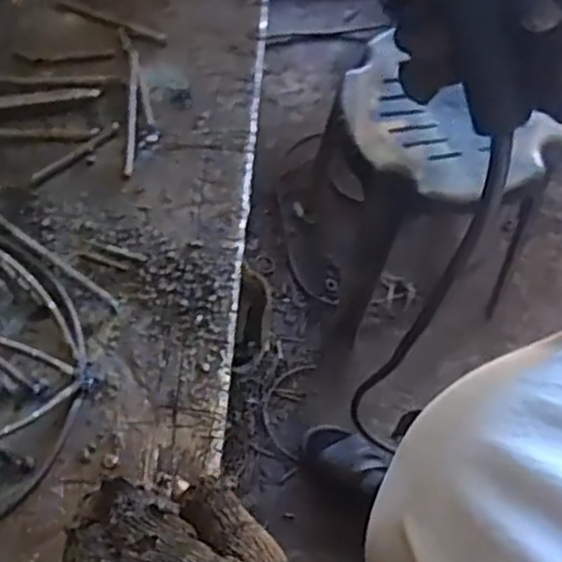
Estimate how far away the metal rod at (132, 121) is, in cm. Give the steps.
Edges: (134, 48), (128, 179)
Real size: about 9.6 cm
Apparent size = sqrt((134 - 128)^2 + (179 - 48)^2) = 131 px
Focal length: about 740 px
Depth = focal length * real size / apparent size = 740 * 9.6 / 131 = 54.2 cm
